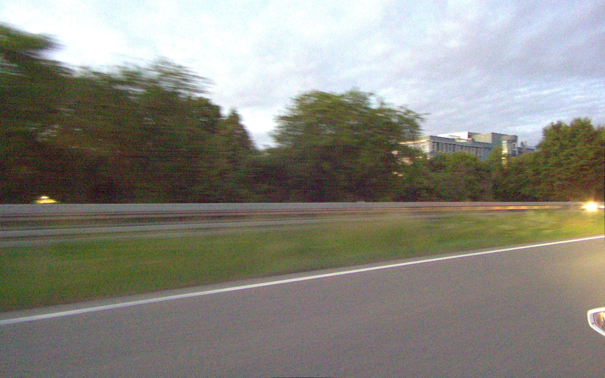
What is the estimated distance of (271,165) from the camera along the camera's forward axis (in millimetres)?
23049

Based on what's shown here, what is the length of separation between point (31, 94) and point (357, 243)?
1950 centimetres

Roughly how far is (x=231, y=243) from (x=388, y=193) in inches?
937

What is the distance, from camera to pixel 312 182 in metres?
24.1

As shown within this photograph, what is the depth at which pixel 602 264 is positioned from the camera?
6684 millimetres

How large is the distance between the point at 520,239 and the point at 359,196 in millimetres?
18497

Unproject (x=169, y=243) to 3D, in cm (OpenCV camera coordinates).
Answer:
(-257, 96, 587)

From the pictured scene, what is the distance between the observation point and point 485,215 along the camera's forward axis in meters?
13.4

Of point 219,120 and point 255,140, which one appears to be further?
point 219,120

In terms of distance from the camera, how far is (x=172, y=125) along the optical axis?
17835 millimetres

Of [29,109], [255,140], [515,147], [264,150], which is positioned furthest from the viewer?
[515,147]

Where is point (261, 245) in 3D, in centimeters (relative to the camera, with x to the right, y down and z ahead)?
(-97, 116, 696)

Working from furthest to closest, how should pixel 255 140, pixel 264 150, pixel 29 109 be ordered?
pixel 255 140 → pixel 264 150 → pixel 29 109

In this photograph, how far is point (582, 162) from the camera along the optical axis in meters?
42.7

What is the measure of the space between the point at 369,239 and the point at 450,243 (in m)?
2.20

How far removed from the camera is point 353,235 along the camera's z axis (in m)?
7.62

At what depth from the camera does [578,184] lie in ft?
151

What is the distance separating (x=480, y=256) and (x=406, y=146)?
70.3 ft

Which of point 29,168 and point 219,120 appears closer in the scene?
point 29,168

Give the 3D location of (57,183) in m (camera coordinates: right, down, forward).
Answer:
(-13.27, -0.41, 16.62)

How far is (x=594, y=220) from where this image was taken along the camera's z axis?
48.9ft

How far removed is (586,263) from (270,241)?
690 cm

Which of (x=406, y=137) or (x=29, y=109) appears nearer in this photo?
(x=29, y=109)
